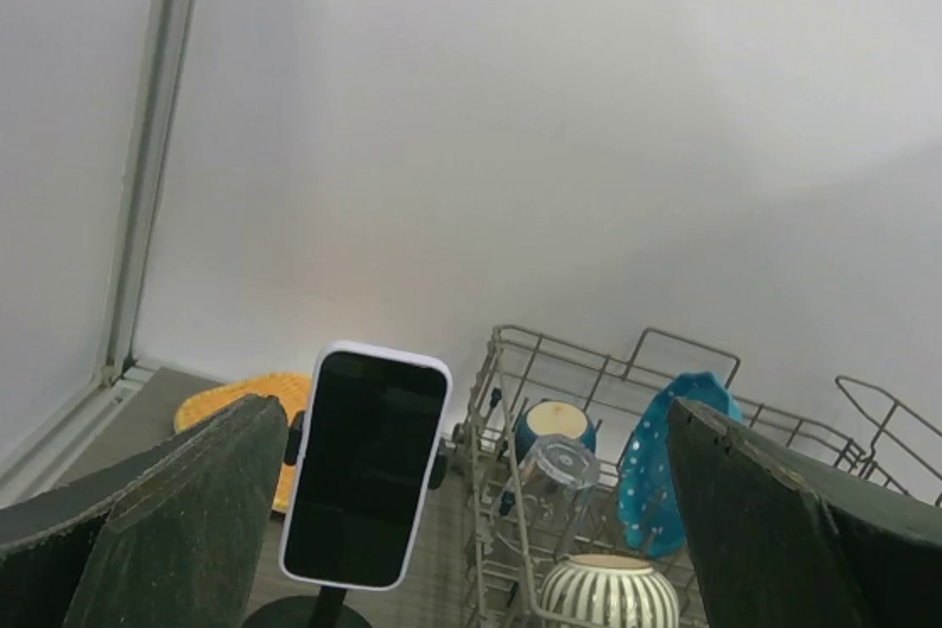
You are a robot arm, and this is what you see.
- Would sliding the white phone rightward in the image start closing the horizontal gap to the striped mug?
= yes
- Taking horizontal pixel position as a number rising toward the right, does the striped mug score higher than the white phone?
= yes
- If y coordinates were measured upward from the bottom edge of the photo, which of the white phone or the striped mug would have the larger y?
= the white phone
